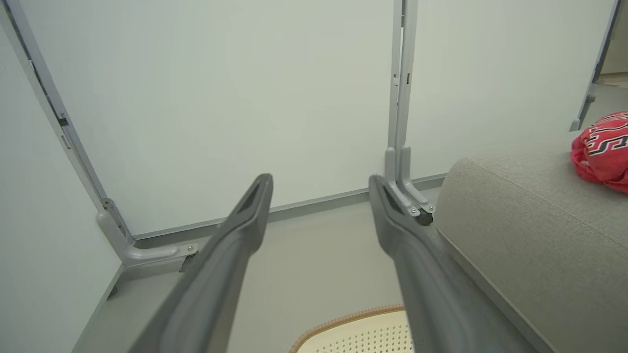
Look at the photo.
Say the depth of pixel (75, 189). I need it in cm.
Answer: 55.1 cm.
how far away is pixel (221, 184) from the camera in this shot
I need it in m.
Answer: 0.800 m.
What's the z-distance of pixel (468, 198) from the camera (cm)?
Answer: 54.4 cm.
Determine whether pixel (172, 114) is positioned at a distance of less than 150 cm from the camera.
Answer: Yes.
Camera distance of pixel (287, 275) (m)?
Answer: 0.710 m.
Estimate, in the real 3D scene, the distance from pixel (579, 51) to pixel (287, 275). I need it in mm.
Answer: 1450 mm.
